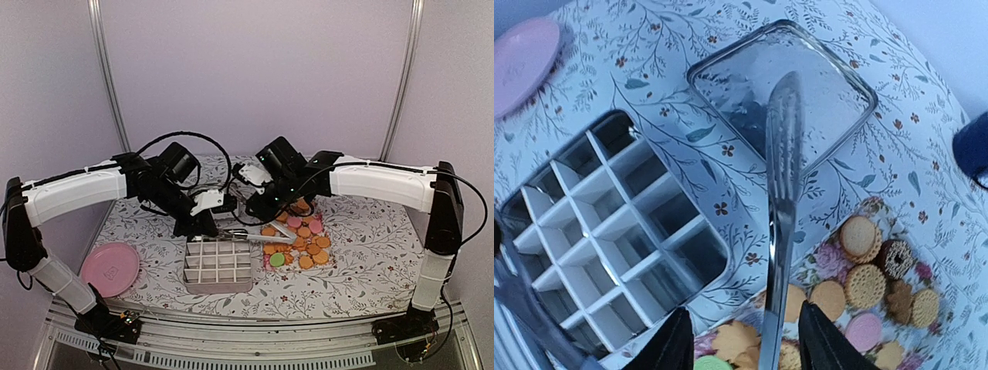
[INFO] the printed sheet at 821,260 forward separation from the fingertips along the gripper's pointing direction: 13 cm
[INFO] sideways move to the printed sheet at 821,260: 8 cm right
